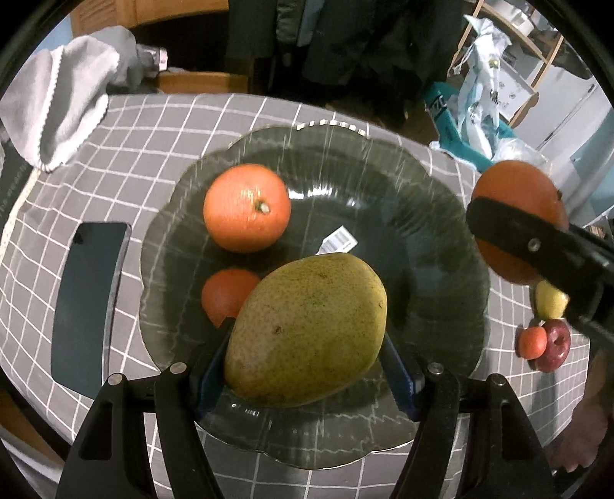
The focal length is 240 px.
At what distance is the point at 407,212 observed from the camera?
7.58 inches

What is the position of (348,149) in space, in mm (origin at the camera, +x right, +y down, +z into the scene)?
(39, -100, 197)

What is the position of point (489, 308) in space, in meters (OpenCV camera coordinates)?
(0.192, 0.051, 0.186)

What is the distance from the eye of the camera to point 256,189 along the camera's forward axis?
14.3 centimetres

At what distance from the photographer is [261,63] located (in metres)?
0.47

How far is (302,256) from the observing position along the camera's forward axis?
0.19 metres

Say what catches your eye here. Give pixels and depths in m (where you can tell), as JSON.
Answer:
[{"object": "large green-yellow mango", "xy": [307, 330], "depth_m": 0.075}, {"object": "small orange", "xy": [533, 342]}, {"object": "big orange", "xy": [514, 196]}, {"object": "dark phone", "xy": [86, 307]}, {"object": "dark glass plate", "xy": [441, 238]}]

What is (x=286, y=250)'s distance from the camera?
18.9 cm

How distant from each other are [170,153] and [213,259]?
5.18 inches

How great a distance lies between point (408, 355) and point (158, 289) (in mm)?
168

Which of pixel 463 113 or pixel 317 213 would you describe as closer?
pixel 317 213

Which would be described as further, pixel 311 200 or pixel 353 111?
pixel 353 111

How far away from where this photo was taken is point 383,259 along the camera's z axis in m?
0.19

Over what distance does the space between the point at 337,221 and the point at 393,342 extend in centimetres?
13.3

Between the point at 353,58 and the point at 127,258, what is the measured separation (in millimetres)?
472

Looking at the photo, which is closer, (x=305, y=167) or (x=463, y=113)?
(x=305, y=167)

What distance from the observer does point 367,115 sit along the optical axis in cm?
63.8

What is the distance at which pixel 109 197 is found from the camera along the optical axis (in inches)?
6.94
